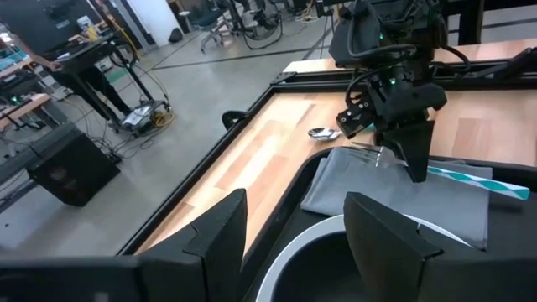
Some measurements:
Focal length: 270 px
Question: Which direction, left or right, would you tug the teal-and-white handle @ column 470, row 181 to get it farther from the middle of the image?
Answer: right

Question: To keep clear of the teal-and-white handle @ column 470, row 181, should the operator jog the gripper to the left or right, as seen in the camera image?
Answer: left

